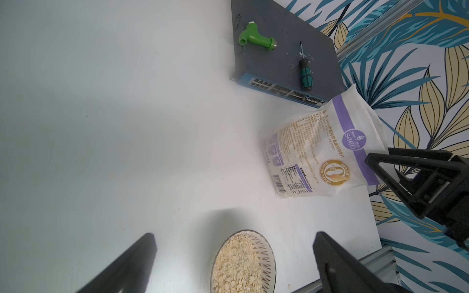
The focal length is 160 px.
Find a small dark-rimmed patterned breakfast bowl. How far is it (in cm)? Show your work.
Pixel: (265, 256)
Edge pixels: (213, 261), (275, 261)
Apparent span = 275 − 213 = 62 px
Real span ≈ 10.3 cm
Depth = focal length × real span ÷ apparent span = 160 × 10.3 ÷ 62 = 26.6 cm
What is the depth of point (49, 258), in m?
0.193
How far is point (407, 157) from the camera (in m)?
0.198
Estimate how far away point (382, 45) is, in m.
0.618
